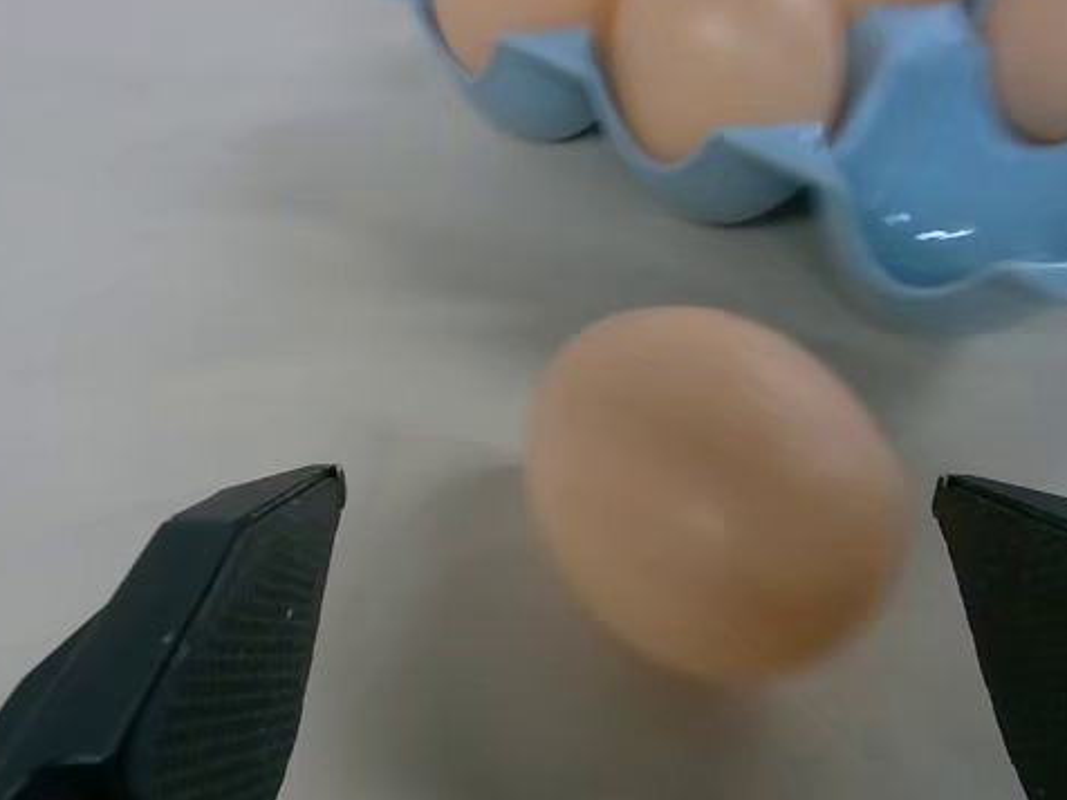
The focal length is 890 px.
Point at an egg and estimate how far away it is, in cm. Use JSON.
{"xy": [718, 487], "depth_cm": 9.4}
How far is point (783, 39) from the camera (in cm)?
14.2
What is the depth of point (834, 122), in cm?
15.3
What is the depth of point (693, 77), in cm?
14.4
